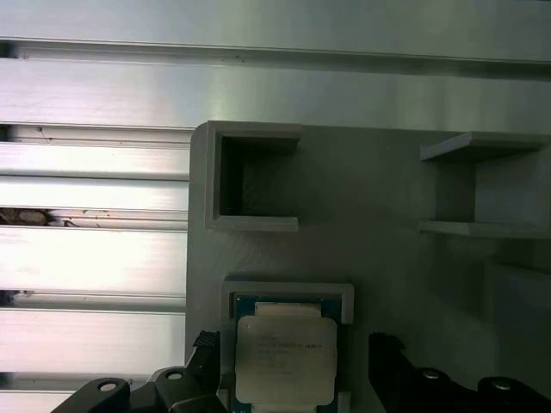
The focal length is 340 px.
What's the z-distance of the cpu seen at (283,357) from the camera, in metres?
0.144 m.
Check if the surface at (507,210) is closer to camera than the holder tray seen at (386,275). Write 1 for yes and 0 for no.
1
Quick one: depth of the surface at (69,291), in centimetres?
16.4 cm.
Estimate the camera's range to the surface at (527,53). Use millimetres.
166 mm.
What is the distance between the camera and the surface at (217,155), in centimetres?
12.0 cm.
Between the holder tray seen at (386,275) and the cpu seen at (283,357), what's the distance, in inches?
2.4 in.
